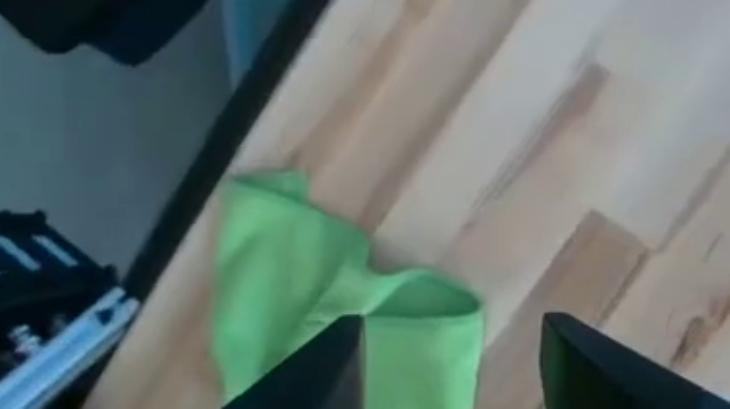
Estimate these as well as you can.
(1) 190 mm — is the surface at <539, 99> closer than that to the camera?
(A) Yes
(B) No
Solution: B
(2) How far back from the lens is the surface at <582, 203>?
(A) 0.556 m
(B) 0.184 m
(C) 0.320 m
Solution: C
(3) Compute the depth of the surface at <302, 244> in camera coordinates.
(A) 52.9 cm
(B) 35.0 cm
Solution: B
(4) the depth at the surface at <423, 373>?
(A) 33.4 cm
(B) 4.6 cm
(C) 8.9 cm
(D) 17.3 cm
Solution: A
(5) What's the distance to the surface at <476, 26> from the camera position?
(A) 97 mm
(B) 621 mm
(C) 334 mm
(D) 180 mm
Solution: C
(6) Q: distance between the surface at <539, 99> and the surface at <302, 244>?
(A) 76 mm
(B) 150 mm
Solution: B
